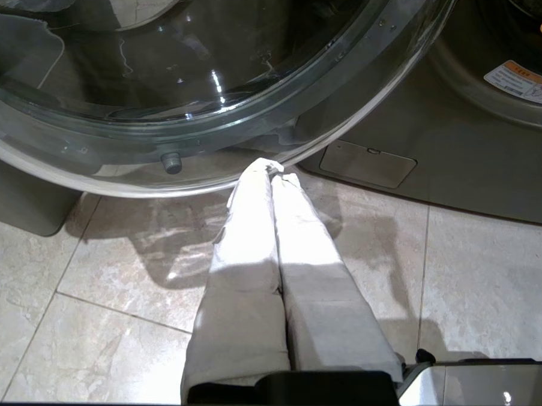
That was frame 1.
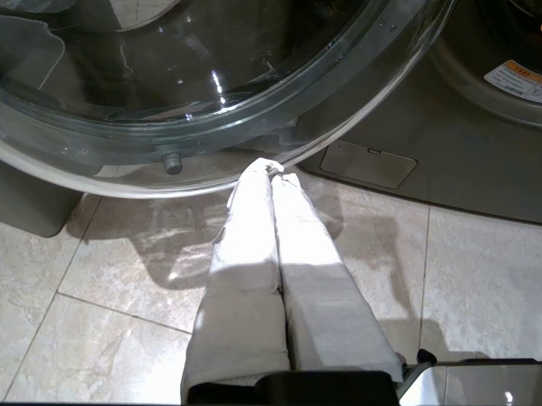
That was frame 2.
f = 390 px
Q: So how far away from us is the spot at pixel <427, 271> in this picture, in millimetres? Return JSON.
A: {"value_mm": 810}
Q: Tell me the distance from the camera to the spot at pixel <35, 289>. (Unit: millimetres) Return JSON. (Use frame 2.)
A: {"value_mm": 715}
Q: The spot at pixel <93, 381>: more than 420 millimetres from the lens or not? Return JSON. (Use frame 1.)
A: {"value": true}
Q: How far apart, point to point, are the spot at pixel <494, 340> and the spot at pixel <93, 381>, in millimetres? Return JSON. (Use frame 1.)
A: {"value_mm": 724}
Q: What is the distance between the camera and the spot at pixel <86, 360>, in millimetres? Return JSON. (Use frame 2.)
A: {"value_mm": 670}
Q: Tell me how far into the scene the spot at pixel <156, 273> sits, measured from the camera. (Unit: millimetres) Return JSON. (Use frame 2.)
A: {"value_mm": 754}
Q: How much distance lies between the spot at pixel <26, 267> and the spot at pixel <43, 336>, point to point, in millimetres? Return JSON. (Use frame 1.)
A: {"value_mm": 146}
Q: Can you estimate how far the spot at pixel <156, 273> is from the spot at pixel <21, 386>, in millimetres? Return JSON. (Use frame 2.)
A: {"value_mm": 297}
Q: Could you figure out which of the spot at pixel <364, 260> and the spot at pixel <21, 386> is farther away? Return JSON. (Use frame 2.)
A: {"value": "spot at pixel <364, 260>"}
